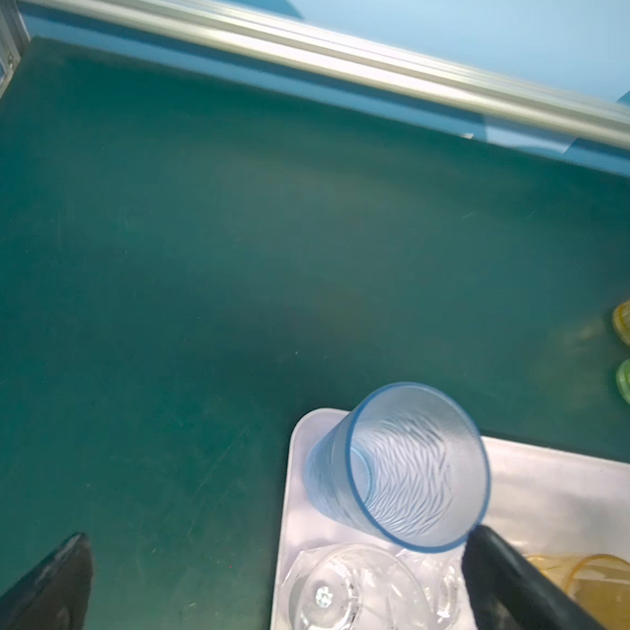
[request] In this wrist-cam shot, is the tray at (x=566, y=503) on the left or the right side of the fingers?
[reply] right
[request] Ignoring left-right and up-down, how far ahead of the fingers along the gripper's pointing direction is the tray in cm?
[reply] 18.1
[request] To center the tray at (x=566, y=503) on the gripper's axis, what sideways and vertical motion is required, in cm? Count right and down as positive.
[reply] 27.9, 20.2
